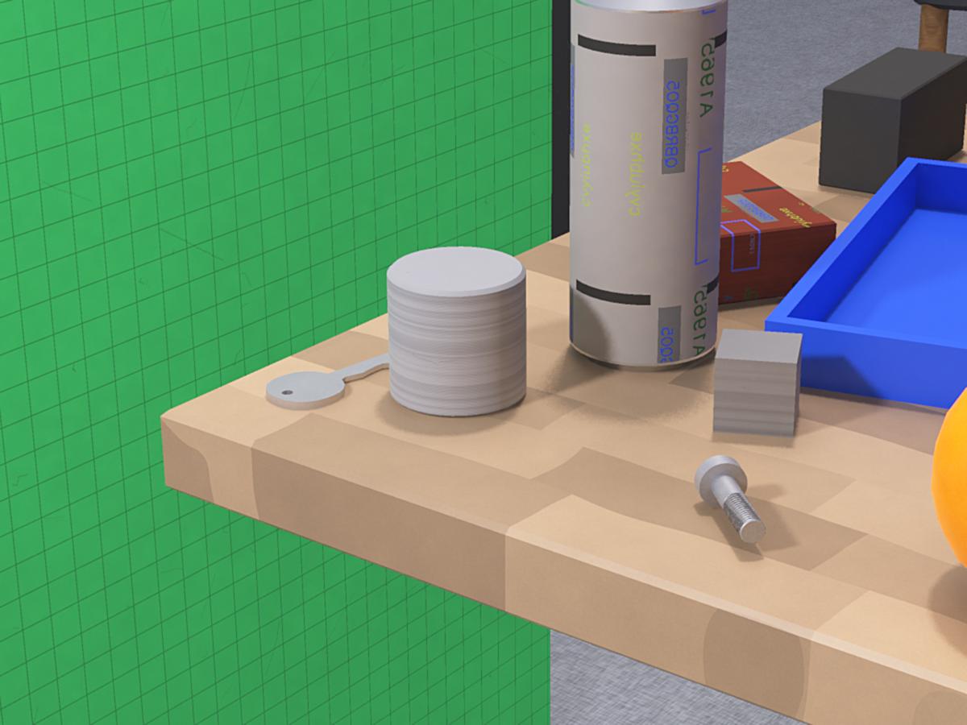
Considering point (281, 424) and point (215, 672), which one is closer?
point (281, 424)

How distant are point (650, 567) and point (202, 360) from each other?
0.67 m

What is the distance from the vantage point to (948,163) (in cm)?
90.5

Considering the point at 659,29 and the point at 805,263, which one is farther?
the point at 805,263

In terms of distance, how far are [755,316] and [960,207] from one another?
15.1cm

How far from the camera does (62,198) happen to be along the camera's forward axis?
1139mm

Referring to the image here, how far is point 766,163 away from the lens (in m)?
0.98

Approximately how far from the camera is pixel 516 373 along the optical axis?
724 mm

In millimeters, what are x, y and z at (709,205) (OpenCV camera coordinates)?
(78, -54, 738)

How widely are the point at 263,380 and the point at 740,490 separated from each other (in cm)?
19.2

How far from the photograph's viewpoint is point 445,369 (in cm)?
71.2

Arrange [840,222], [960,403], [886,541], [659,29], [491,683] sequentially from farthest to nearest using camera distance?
[491,683]
[840,222]
[659,29]
[886,541]
[960,403]

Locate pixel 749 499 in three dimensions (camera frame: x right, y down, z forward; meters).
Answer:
(0.082, 0.042, 0.661)

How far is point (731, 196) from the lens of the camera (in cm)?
84.8

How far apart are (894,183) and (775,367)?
0.21 meters

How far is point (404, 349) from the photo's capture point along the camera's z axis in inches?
28.26

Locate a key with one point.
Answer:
[319, 385]

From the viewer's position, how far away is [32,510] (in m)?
1.17

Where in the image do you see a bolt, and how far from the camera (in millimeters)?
(729, 495), 639 millimeters
